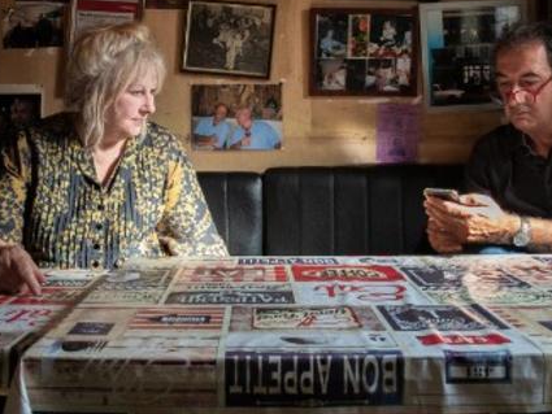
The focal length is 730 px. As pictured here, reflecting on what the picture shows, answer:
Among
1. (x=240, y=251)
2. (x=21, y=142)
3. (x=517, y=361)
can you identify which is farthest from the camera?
(x=240, y=251)

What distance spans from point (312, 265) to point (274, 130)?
1040mm

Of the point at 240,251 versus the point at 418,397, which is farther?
the point at 240,251

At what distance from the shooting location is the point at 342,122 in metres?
2.51

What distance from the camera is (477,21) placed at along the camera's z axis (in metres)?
2.47

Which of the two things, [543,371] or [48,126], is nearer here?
[543,371]

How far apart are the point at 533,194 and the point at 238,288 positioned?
3.73 ft

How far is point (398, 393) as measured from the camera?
2.90 ft

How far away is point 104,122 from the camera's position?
72.0 inches

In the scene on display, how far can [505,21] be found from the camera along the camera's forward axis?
2.47 m

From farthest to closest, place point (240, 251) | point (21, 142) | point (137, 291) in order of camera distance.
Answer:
point (240, 251) > point (21, 142) > point (137, 291)

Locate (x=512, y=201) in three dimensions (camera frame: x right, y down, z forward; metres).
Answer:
(0.69, -0.02, 2.11)

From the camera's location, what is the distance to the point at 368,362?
0.88 m

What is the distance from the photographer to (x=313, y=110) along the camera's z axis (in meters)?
2.50

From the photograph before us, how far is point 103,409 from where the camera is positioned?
902mm

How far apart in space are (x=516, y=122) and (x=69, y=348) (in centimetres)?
154

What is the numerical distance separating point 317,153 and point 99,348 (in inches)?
65.6

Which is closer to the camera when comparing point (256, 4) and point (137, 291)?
point (137, 291)

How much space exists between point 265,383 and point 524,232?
1.09m

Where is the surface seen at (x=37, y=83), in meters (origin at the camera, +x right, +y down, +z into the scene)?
(-0.81, -0.42, 2.48)

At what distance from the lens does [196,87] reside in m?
2.49

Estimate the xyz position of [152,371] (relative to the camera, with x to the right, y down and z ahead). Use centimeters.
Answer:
(-15, 20, 89)

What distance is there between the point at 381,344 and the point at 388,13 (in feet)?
5.82
